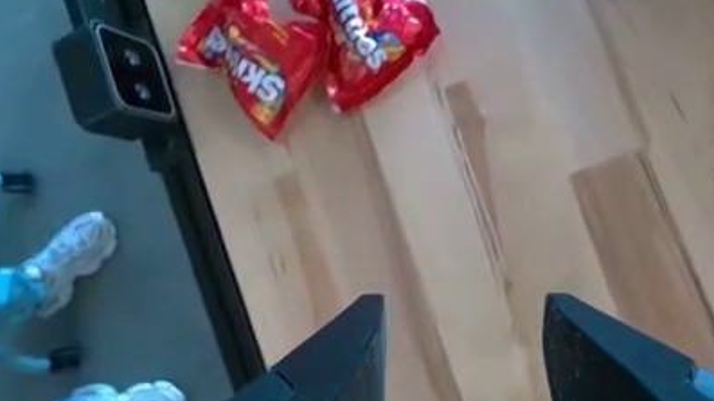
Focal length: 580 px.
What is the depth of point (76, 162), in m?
1.222
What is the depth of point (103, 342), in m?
1.205
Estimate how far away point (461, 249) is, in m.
0.300
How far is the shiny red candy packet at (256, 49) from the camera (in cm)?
31.5
